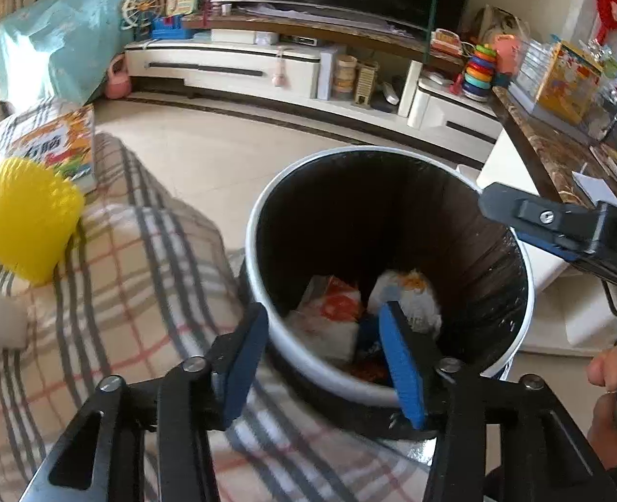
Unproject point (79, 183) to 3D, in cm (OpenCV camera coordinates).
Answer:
(-19.7, -5.4, 19.5)

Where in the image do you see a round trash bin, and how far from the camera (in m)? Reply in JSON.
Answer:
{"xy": [258, 230], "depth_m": 0.181}

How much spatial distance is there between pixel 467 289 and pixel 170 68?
1.609 metres

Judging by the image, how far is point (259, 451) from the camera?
116 millimetres

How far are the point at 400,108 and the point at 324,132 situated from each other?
345mm

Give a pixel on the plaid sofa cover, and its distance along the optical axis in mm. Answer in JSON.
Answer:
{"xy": [108, 302], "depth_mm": 151}

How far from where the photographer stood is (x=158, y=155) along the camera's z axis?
1047 millimetres

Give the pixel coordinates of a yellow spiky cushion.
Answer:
(26, 227)

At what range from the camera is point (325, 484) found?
11.1cm

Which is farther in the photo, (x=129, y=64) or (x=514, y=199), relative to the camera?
(x=129, y=64)

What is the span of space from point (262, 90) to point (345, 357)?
1259 mm

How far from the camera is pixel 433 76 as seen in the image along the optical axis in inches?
38.59

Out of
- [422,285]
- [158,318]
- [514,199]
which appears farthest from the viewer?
[422,285]

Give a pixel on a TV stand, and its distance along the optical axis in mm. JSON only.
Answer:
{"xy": [263, 65], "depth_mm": 1091}

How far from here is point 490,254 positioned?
0.215m

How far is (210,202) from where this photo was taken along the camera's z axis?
92.8cm

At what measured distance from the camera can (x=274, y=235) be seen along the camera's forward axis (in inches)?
8.11

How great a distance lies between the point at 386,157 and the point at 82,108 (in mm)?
369

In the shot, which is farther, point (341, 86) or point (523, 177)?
point (341, 86)

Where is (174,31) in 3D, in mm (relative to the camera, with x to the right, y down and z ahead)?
(-703, -1103, 1104)

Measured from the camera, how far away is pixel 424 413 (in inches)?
2.45

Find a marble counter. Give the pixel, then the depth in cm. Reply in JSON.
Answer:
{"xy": [558, 152], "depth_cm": 46.0}

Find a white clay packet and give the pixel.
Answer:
(405, 295)
